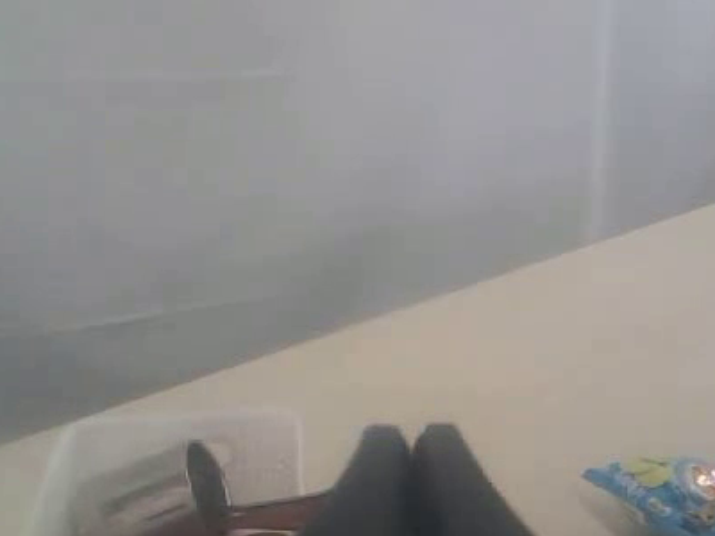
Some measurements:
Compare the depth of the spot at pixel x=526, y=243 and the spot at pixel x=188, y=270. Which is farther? spot at pixel x=526, y=243
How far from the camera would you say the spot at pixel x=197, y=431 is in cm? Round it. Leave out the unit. 60
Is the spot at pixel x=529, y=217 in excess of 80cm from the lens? yep
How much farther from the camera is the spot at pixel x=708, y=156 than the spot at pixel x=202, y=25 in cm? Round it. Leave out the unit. 47
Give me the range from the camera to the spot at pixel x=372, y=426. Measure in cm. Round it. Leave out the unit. 71
